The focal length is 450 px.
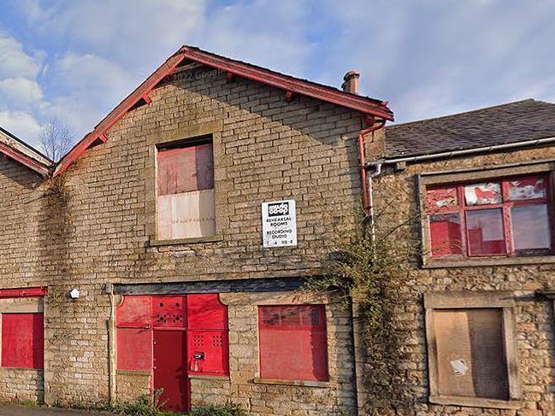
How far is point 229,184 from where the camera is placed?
939 cm

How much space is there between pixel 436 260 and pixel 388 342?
1.68 metres

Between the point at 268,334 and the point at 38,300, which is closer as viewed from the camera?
the point at 268,334

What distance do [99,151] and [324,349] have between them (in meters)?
6.82

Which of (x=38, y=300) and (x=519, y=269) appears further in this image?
(x=38, y=300)

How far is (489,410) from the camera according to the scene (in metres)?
7.38

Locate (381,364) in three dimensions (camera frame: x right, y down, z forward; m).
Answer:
(1.82, 2.73, 7.94)

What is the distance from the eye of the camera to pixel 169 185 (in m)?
10.0

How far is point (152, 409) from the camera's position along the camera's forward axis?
9288mm

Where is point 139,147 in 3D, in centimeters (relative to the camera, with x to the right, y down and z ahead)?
(-314, -138, 1028)

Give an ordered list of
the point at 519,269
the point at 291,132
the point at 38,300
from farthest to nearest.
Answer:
1. the point at 38,300
2. the point at 291,132
3. the point at 519,269

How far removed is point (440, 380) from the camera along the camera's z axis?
775 centimetres

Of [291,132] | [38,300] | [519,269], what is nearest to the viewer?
[519,269]

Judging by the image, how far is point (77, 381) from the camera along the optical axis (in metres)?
10.0

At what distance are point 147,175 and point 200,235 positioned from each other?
1877 millimetres

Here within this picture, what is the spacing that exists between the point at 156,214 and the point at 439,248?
19.2 feet

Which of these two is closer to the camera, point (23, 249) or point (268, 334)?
point (268, 334)

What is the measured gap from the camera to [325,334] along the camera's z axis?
27.5ft

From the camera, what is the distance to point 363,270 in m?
8.06

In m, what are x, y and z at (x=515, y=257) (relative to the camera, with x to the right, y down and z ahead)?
(3.96, 0.83, 7.61)

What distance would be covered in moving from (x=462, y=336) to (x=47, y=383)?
898 centimetres

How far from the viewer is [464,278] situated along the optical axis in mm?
7751

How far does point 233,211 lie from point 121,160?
3152 mm
